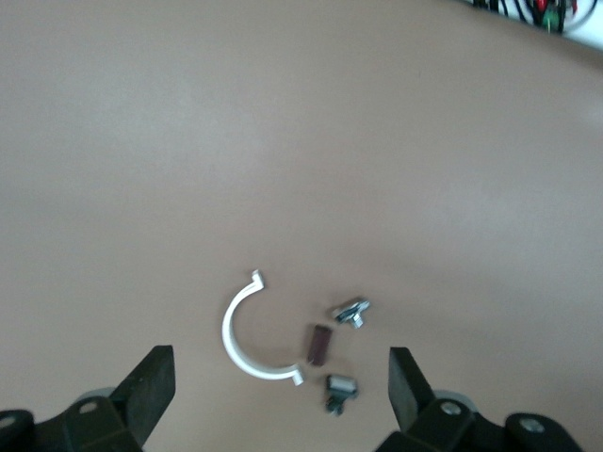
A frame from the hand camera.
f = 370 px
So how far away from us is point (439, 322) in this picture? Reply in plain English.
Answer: Seen from the camera, point (439, 322) lies at a depth of 61.2 centimeters.
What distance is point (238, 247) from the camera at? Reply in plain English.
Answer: Relative to the camera, point (238, 247) sits at a depth of 59.1 centimeters.
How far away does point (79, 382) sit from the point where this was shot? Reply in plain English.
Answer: Seen from the camera, point (79, 382) lies at a depth of 61.3 centimeters.
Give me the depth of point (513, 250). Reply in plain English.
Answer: From the lens, point (513, 250) is about 60.1 centimeters away.
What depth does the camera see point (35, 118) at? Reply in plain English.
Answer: In camera coordinates, point (35, 118) has a depth of 56.2 centimeters.
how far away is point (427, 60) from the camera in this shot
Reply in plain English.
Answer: The distance from the camera to point (427, 60) comes out to 56.5 centimeters.
